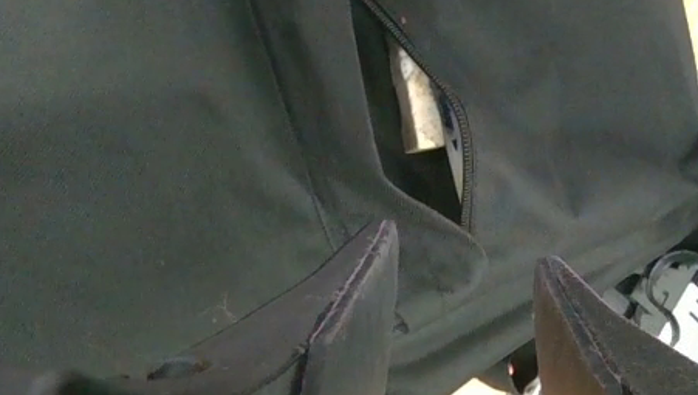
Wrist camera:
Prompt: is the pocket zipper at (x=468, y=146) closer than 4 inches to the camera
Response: No.

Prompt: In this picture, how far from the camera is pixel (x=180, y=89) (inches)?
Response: 10.0 inches.

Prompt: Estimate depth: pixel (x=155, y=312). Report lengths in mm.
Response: 251 millimeters.

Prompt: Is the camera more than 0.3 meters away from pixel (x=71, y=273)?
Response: No.

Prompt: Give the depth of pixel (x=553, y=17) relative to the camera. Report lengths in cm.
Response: 29.1 centimeters.

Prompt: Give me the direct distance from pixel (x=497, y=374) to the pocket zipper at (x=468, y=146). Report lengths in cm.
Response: 17.8 centimeters.

